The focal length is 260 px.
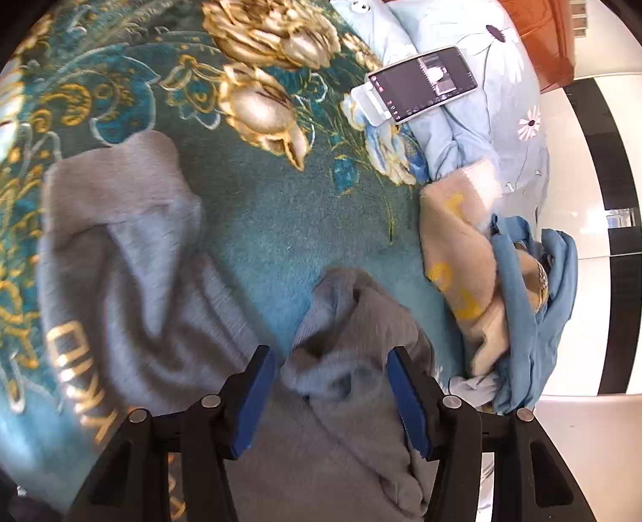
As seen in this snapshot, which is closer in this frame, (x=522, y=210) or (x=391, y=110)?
(x=391, y=110)

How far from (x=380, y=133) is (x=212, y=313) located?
310 millimetres

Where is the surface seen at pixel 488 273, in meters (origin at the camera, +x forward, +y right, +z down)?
(0.305, 0.227, 0.012)

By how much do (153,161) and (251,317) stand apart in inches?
5.27

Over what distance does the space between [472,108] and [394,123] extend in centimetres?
16.8

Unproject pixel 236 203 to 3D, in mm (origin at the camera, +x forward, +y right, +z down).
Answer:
(192, -64, -45)

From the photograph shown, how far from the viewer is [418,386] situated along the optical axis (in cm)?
8.0

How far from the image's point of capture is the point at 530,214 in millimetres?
856

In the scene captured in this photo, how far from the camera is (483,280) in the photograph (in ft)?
1.012

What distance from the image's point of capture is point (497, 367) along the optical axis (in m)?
0.363

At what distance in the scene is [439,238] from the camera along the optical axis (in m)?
0.321

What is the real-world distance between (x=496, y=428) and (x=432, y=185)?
352 millimetres

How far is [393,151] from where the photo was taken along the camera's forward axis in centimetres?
34.1

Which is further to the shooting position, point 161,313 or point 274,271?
point 274,271

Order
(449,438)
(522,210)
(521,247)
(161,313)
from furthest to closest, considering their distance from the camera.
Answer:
(522,210) > (521,247) > (161,313) > (449,438)

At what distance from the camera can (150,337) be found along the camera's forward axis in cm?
13.6

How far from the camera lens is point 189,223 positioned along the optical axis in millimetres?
156

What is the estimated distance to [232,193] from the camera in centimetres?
19.0

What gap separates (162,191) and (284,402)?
0.589ft

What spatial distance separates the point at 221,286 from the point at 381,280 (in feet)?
0.567

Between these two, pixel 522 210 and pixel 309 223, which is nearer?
pixel 309 223

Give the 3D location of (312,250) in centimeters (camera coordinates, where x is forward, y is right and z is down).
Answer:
(23.1, -0.7, -0.9)

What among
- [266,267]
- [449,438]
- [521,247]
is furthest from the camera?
[521,247]
